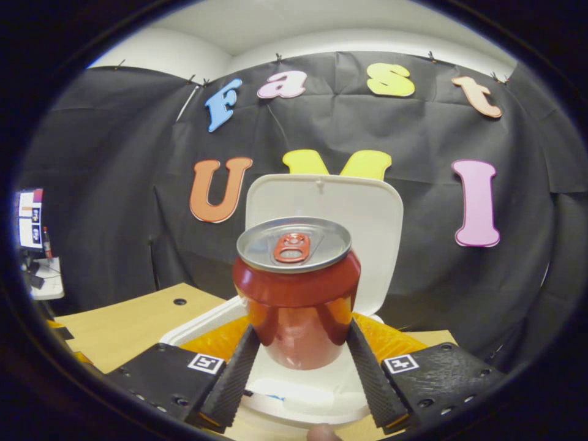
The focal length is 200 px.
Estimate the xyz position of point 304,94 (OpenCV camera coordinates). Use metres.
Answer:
(0.033, -0.591, 0.647)

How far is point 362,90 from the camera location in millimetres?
553

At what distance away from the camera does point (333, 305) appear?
0.080 metres

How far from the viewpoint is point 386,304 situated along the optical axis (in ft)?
1.612

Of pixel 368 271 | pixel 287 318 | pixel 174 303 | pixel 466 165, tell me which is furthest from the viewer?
pixel 174 303

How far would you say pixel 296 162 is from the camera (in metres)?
0.642

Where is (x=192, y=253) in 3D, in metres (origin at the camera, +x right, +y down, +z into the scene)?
(-0.466, 0.167, 0.795)

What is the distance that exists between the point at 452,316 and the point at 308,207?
0.639 m

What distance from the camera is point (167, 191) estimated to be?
0.841 metres

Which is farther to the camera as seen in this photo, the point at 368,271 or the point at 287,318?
the point at 368,271

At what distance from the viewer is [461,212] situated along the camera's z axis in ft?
1.329

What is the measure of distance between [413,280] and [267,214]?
48.4 cm

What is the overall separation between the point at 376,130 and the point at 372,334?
653 mm

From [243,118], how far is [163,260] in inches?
35.56

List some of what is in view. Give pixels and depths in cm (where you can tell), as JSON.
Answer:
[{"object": "desk", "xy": [126, 324]}, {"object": "bin", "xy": [304, 383]}, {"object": "can", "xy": [294, 294], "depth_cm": 7.6}, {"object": "raised lid", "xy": [368, 214], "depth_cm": 20.3}]

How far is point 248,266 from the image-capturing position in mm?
84

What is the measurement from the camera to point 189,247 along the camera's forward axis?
80.1cm

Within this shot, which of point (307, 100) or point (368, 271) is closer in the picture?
point (368, 271)
